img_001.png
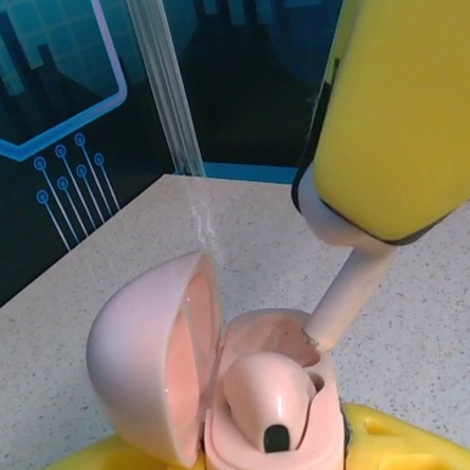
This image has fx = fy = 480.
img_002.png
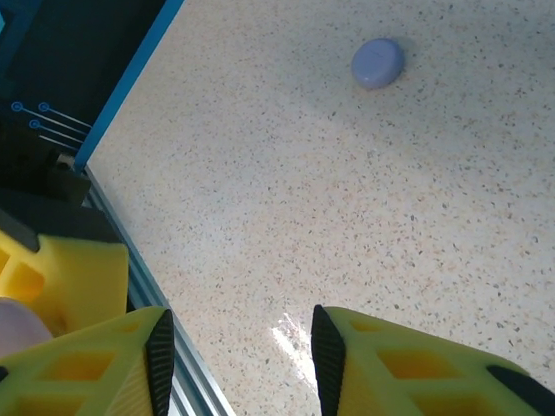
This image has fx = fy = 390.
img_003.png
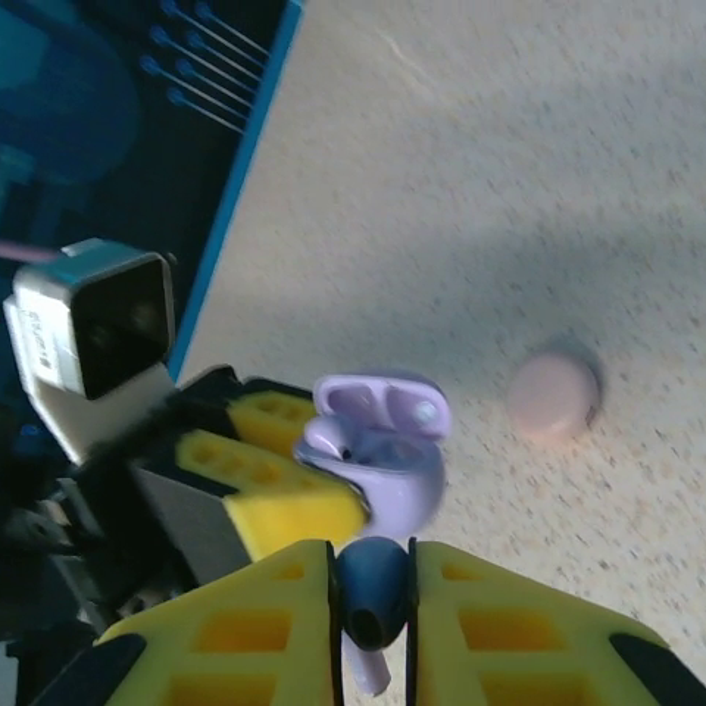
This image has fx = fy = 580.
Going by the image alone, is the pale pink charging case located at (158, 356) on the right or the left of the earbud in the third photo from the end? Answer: left
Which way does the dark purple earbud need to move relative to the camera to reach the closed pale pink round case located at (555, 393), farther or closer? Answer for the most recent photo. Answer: farther
